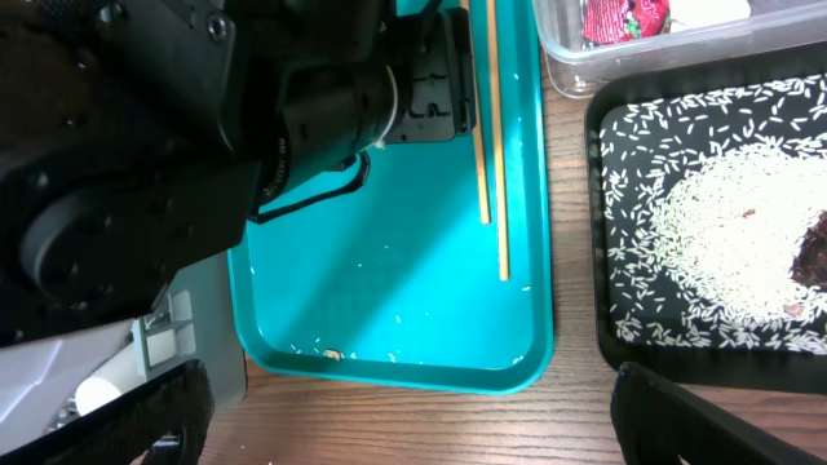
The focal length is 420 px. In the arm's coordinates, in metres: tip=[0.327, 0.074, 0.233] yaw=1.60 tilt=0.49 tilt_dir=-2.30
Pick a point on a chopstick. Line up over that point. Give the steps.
Chopstick: at (481, 141)
Where the gripper would land: (526, 249)
Error right in the image ≈ -0.035 m
Error up in the image ≈ 0.081 m
Image right, in the arm's axes = (cos(yaw), sin(yaw)) = (cos(1.60), sin(1.60)) = (-0.029, 1.000)
Image up, in the arm's axes = (-sin(yaw), cos(yaw)) = (-1.000, -0.029)
Move = error right × image right + error up × image up = -0.035 × (-0.029, 1.000) + 0.081 × (-1.000, -0.029) = (-0.080, -0.037) m
New position = tip + move = (0.327, 0.074) + (-0.080, -0.037) = (0.247, 0.037) m
Distance to move = √((-0.080)² + (-0.037)²) = 0.088 m
Lined up before the move (within 0.02 m)? 0.088 ≥ 0.02, so no
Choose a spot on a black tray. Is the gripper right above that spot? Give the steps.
Black tray: at (791, 372)
Where the gripper would land: (526, 249)
Error right in the image ≈ 0.161 m
Error up in the image ≈ -0.067 m
Image right, in the arm's axes = (cos(yaw), sin(yaw)) = (cos(1.60), sin(1.60)) = (-0.029, 1.000)
Image up, in the arm's axes = (-sin(yaw), cos(yaw)) = (-1.000, -0.029)
Move = error right × image right + error up × image up = 0.161 × (-0.029, 1.000) + (-0.067) × (-1.000, -0.029) = (0.062, 0.163) m
New position = tip + move = (0.327, 0.074) + (0.062, 0.163) = (0.389, 0.237) m
Distance to move = √(0.062² + 0.163²) = 0.174 m
Lined up (within 0.02 m)? 0.174 ≥ 0.02, so no
